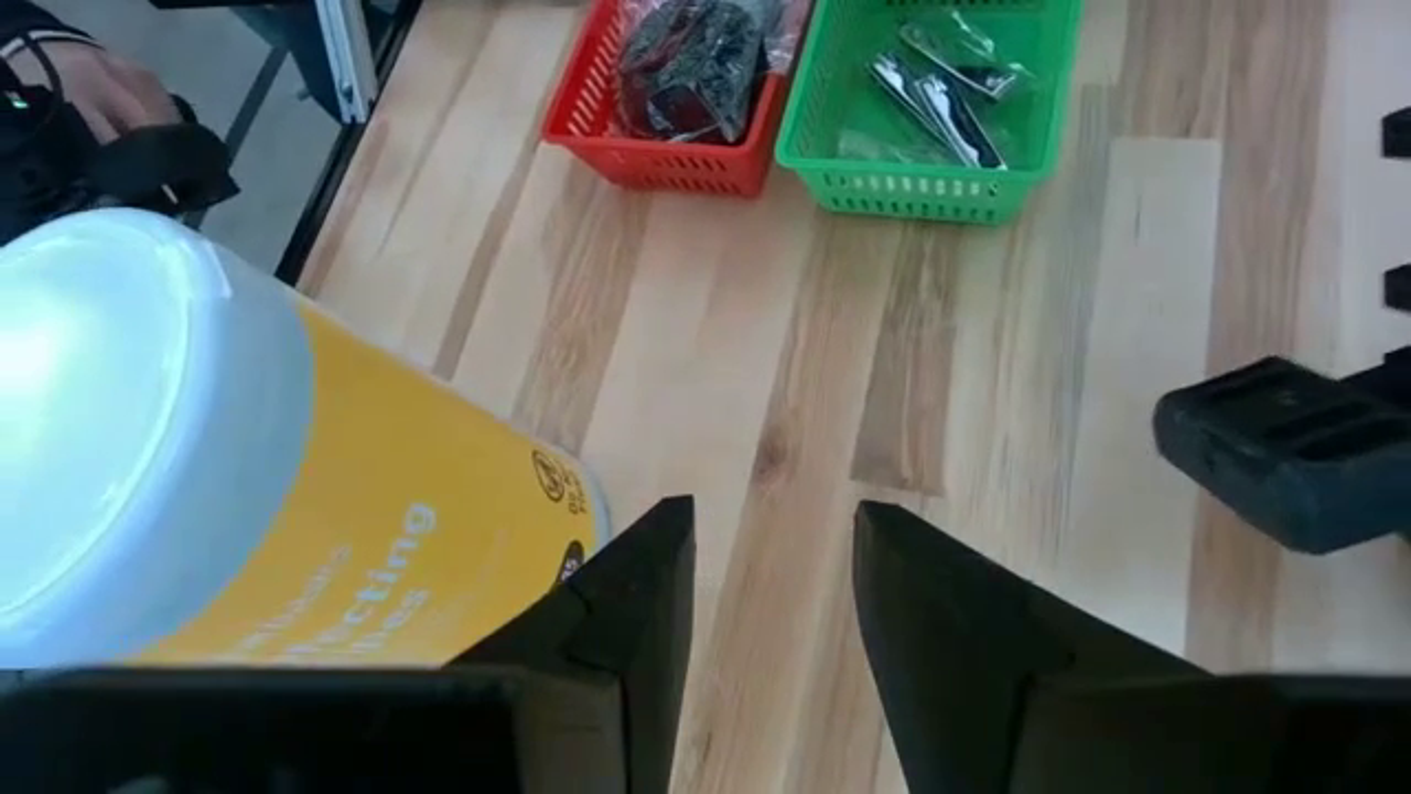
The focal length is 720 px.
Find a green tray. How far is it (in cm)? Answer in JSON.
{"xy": [841, 102], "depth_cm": 36.6}
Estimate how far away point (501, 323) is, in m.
0.398
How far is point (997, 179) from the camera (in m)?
0.287
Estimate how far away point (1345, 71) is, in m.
0.313
